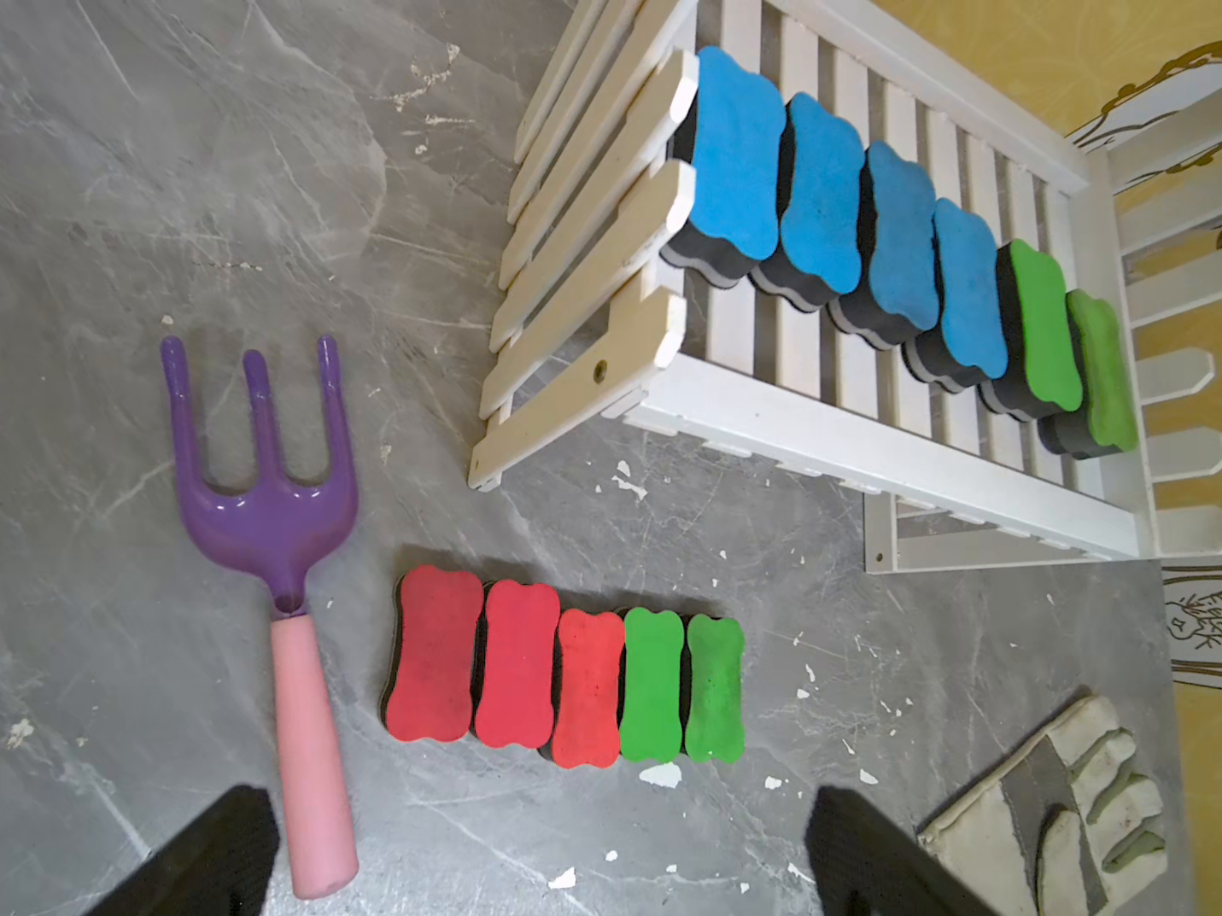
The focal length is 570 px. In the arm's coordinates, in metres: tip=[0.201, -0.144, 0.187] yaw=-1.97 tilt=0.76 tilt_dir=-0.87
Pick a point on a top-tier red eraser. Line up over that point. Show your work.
Top-tier red eraser: pixel (440, 599)
Going straight down, the gripper lands at: (377, 692)
Gap right in the picture ≈ 0.025 m
Gap up in the picture ≈ 0.039 m
Picture right, in the arm's axes = (cos(yaw), sin(yaw)) = (cos(-1.97), sin(-1.97)) = (-0.389, -0.921)
Picture up, in the arm's axes = (-sin(yaw), cos(yaw)) = (0.921, -0.389)
Move = gap right × picture right + gap up × picture up = 0.025 × (-0.389, -0.921) + 0.039 × (0.921, -0.389) = (0.026, -0.038) m
New position = tip + move = (0.201, -0.144) + (0.026, -0.038) = (0.227, -0.182) m
Distance to move = √(0.026² + (-0.038)²) = 0.046 m
Lined up to begin with (within 0.02 m)? 0.046 ≥ 0.02, so no
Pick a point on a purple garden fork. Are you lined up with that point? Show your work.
Purple garden fork: pixel (264, 531)
Going straight down, the gripper lands at: (377, 692)
Gap right in the picture ≈ -0.052 m
Gap up in the picture ≈ 0.066 m
Picture right, in the arm's axes = (cos(yaw), sin(yaw)) = (cos(-1.97), sin(-1.97)) = (-0.389, -0.921)
Picture up, in the arm's axes = (-sin(yaw), cos(yaw)) = (0.921, -0.389)
Move = gap right × picture right + gap up × picture up = -0.052 × (-0.389, -0.921) + 0.066 × (0.921, -0.389) = (0.081, 0.022) m
New position = tip + move = (0.201, -0.144) + (0.081, 0.022) = (0.282, -0.122) m
Distance to move = √(0.081² + 0.022²) = 0.084 m
Lined up (within 0.02 m)? 0.084 ≥ 0.02, so no
